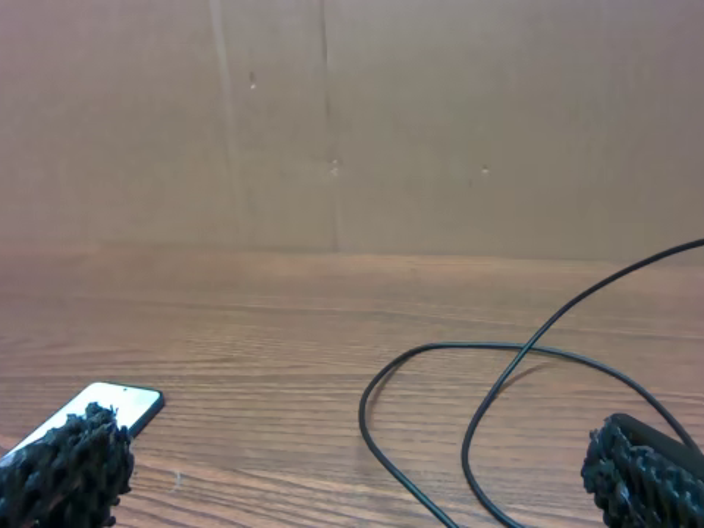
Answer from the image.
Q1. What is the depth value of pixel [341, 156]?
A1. 61.2 cm.

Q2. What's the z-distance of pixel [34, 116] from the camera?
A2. 69.9 cm.

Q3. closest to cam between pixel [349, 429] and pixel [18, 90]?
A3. Pixel [349, 429].

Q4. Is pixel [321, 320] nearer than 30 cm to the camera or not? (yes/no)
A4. No.

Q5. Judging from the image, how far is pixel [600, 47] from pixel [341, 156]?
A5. 31.8 cm.

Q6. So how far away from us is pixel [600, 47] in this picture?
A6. 49.5 cm.

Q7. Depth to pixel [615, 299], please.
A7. 48.7 cm.

